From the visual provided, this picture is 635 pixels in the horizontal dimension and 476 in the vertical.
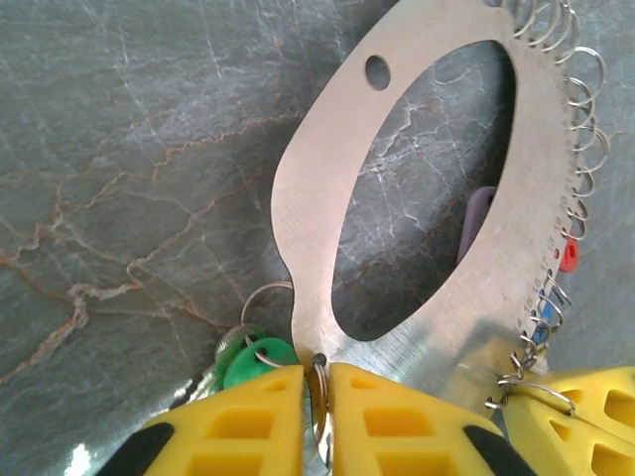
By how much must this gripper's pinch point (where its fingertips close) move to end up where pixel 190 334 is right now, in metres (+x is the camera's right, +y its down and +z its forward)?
(-0.032, -0.010, 0.005)

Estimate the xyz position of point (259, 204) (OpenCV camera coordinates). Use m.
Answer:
(-0.014, -0.009, 0.104)

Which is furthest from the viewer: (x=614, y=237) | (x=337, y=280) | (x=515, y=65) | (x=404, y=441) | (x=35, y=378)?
(x=614, y=237)

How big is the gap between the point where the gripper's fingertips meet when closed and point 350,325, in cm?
3.4

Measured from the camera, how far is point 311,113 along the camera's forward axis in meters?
0.099

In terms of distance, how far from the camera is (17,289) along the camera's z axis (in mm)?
79

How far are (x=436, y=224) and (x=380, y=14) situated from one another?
0.232 feet

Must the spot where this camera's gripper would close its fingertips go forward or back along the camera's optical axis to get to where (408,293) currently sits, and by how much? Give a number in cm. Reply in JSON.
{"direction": "forward", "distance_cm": 4.4}

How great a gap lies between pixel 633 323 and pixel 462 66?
0.221m

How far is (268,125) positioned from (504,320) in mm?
111

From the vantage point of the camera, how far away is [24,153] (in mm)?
76

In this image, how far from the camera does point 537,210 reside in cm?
15.4

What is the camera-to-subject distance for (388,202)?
12.7cm

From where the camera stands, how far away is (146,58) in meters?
0.085

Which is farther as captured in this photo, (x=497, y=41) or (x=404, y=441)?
(x=497, y=41)

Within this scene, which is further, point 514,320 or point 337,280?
point 514,320

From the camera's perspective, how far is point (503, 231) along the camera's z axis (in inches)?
5.67

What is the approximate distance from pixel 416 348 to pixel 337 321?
0.096 feet

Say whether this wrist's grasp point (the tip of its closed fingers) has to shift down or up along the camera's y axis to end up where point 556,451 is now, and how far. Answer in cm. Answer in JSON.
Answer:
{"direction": "down", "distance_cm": 3.2}

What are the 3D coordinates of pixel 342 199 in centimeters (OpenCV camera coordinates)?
(0.8, -1.1, 10.8)

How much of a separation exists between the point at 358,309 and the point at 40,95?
0.099 metres

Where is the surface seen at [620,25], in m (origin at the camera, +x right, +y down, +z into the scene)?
(0.149, -0.103, 0.188)

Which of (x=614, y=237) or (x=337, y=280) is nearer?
(x=337, y=280)

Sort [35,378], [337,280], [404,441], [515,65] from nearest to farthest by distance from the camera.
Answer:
[404,441] < [35,378] < [337,280] < [515,65]

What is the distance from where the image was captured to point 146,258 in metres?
0.091

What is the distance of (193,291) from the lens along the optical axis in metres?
0.098

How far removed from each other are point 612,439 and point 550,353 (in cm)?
7.9
